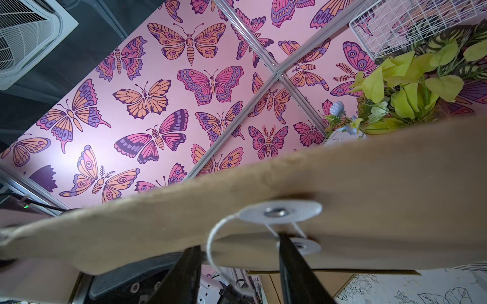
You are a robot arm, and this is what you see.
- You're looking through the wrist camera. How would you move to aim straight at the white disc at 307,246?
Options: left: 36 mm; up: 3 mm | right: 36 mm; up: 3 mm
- right: 36 mm; up: 3 mm
